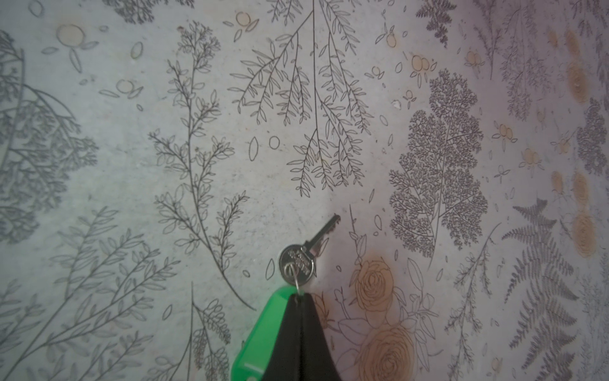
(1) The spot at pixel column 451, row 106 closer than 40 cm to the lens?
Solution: Yes.
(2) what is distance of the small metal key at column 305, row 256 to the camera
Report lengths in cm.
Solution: 11.1 cm.
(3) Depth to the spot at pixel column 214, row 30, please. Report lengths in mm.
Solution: 106 mm.
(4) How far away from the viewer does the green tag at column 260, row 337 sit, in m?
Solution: 0.097 m.
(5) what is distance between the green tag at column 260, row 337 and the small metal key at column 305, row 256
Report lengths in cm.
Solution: 3.9 cm.
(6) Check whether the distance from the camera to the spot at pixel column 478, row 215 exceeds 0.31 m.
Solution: No.
